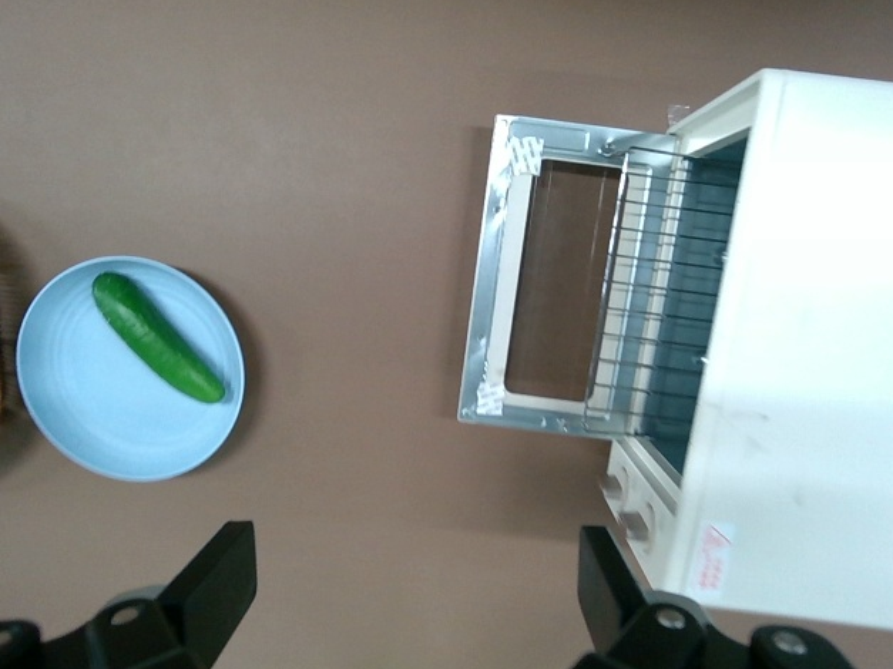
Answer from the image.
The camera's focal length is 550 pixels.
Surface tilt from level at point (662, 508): 88 degrees
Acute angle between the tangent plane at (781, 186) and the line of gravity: 89 degrees
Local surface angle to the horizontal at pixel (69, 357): 16 degrees
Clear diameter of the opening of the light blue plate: 20.8 cm
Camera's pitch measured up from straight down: 8 degrees
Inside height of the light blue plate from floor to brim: 2.0 cm
